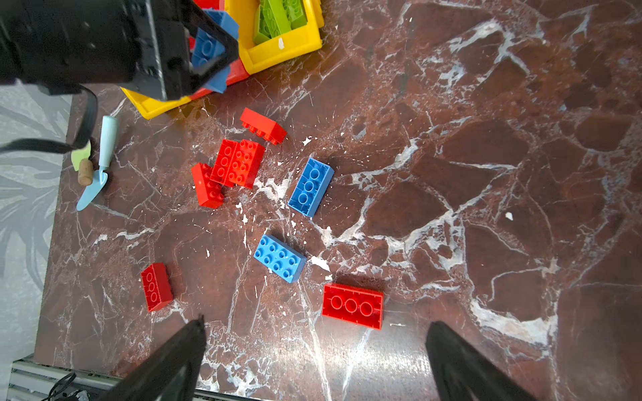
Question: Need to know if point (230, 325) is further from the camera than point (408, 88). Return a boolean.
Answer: True

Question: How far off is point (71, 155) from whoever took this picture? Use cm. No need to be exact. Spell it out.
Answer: Fifty-eight centimetres

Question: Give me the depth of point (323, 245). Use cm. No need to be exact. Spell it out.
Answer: Twenty-nine centimetres

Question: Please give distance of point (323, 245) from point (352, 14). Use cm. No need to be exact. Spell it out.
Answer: Thirty-one centimetres

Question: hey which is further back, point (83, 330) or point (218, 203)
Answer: Point (83, 330)

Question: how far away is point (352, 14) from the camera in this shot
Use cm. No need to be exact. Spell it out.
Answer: Thirty-three centimetres

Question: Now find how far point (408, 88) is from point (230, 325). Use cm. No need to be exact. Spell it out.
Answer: Thirty-eight centimetres

